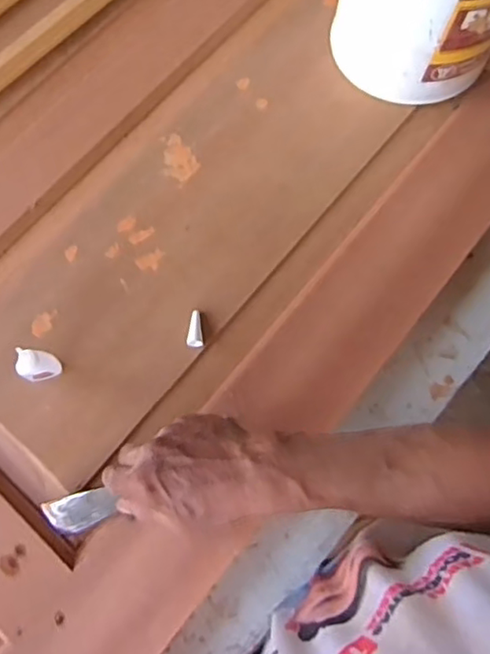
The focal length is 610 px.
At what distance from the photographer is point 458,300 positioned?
65.0 centimetres

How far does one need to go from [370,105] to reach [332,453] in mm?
401

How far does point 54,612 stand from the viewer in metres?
0.526

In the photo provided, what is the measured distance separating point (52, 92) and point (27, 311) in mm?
259

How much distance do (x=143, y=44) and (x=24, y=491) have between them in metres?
0.498

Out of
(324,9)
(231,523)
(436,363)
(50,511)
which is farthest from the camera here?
(324,9)

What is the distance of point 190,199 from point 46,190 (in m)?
0.159

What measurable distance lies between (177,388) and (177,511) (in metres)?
0.133

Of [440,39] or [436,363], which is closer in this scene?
[440,39]

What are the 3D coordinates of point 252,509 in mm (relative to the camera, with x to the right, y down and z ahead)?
(3, 131, 467)

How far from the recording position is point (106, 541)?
544 mm

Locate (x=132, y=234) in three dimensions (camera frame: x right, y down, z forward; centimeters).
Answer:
(-11.7, -9.6, 61.9)

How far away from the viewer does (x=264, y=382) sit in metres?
0.585

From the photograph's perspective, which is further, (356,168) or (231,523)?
(356,168)

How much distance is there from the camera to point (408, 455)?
463 millimetres

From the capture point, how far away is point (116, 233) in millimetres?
619

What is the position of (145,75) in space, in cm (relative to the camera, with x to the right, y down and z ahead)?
(-11.3, -28.9, 66.7)

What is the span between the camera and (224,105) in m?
0.667

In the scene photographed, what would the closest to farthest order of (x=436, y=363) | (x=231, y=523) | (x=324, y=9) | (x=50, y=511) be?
(x=231, y=523)
(x=50, y=511)
(x=436, y=363)
(x=324, y=9)

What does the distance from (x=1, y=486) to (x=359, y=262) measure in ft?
1.299

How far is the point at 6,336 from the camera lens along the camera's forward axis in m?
0.585

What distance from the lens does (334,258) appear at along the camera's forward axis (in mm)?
619

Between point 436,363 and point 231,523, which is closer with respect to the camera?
point 231,523
